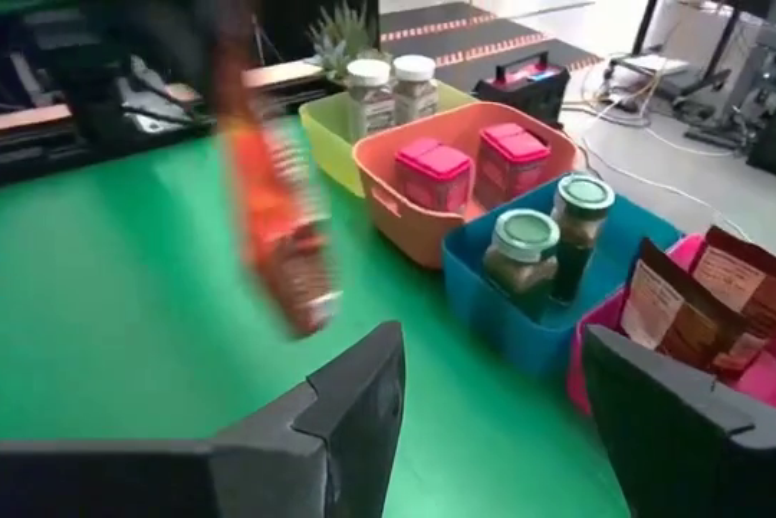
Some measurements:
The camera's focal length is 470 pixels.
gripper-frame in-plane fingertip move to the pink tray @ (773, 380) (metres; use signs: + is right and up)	0.243, -0.162
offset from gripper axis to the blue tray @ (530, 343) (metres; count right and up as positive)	0.045, -0.119
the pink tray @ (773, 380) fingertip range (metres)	0.363
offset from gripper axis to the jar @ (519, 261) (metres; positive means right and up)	0.034, -0.057
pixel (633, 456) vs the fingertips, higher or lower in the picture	lower
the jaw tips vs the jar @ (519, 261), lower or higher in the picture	lower
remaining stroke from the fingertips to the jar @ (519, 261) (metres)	0.204
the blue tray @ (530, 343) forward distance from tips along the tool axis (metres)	0.199
